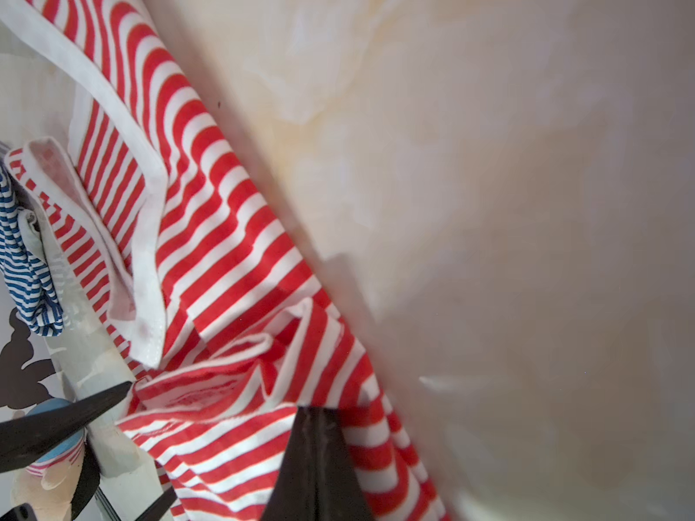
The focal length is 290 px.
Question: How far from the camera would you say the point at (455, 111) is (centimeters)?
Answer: About 5.9 cm.

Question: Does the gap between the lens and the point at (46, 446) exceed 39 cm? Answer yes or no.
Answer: No

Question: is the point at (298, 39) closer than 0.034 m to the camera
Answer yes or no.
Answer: No

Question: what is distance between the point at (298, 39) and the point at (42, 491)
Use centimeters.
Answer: approx 60.6 cm

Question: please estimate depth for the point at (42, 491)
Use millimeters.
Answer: Depth: 364 mm.

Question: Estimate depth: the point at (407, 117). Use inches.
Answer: Looks like 2.5 in.

